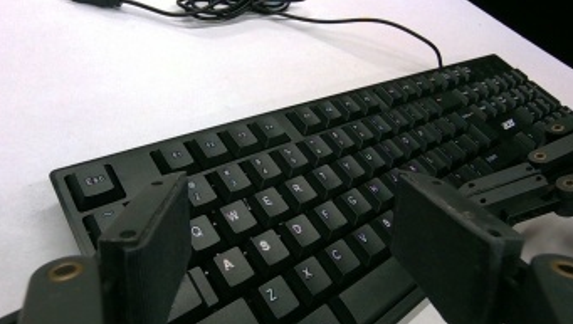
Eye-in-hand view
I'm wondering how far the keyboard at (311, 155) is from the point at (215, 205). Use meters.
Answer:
Looks like 0.065 meters.
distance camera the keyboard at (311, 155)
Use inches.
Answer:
Approximately 8.0 inches.
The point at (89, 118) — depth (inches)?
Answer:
About 7.7 inches from the camera.
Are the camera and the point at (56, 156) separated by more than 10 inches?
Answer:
nope
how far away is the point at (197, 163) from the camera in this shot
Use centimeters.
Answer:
Roughly 17.7 centimeters from the viewpoint.
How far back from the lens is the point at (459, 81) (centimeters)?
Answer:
It's about 32.6 centimeters away.
